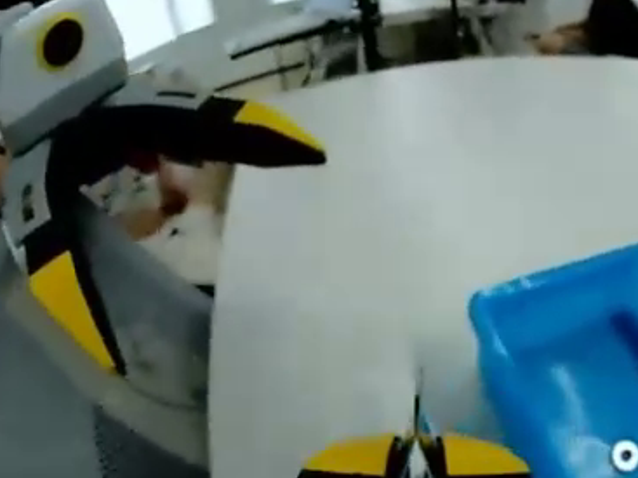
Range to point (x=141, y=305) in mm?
224 mm
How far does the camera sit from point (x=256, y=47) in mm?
595 mm
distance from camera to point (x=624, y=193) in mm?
241 mm
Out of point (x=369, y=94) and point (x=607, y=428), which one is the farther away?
point (x=369, y=94)
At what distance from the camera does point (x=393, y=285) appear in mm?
234 mm
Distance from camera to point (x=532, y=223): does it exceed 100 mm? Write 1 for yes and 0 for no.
1
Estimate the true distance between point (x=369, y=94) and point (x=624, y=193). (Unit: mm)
396 mm
